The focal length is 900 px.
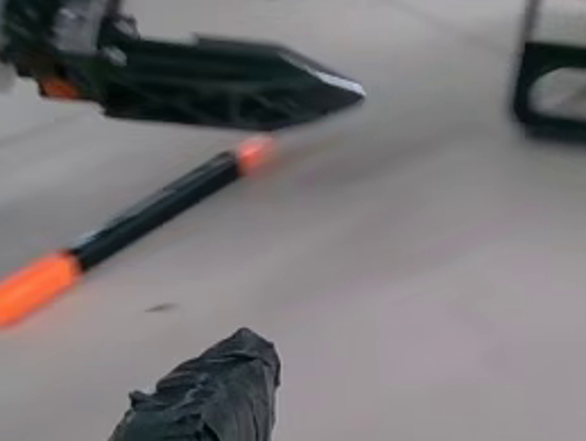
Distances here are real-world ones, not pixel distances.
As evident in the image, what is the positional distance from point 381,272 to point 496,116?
0.380 ft

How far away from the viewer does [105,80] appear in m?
0.28

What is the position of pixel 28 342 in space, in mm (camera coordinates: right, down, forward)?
(-84, 40, 292)

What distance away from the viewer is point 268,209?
1.112 feet

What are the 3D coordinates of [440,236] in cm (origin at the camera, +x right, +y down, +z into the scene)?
(5.2, 0.6, 31.3)

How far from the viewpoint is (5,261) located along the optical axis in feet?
1.08

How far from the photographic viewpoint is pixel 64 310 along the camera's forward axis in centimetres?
30.3

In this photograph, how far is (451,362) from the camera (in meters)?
0.26

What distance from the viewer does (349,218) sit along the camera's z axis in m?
0.33

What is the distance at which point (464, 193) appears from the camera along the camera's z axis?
0.33 metres

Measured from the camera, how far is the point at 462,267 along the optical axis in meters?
0.30

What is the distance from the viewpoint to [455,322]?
0.27 meters

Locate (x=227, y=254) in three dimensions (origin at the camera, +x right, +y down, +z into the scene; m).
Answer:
(-0.022, 0.012, 0.318)
